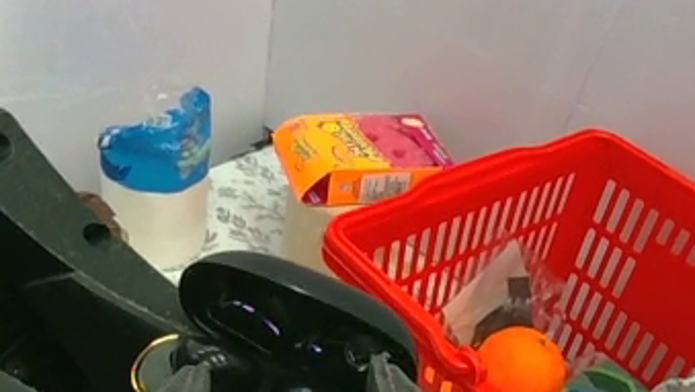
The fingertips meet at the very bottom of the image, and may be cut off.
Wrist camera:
Only counting the approach direction, the glossy black earbud @ column 238, row 380 is forward of the fingertip plane by 0.5 centimeters.
